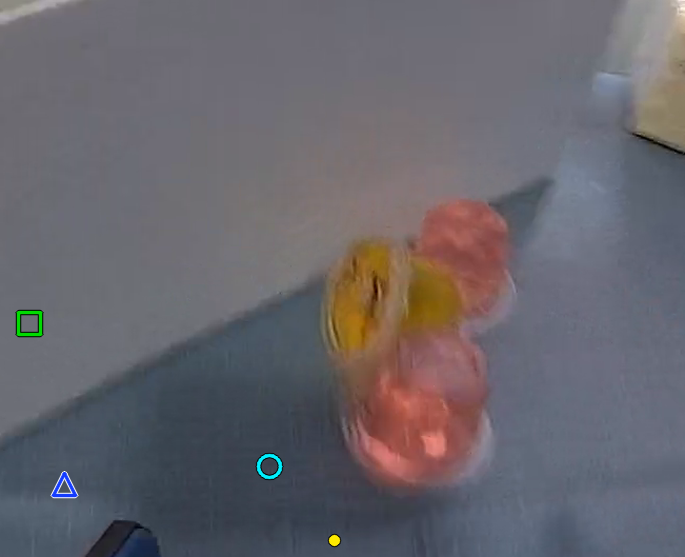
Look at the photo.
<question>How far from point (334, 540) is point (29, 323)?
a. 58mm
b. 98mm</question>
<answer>b</answer>
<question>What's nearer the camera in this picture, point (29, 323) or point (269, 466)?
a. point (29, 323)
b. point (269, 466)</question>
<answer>a</answer>
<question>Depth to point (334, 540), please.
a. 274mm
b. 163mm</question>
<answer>b</answer>
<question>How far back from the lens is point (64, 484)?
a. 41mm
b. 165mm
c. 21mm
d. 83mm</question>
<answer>b</answer>
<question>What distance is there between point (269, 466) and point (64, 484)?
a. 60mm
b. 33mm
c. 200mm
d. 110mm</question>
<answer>a</answer>
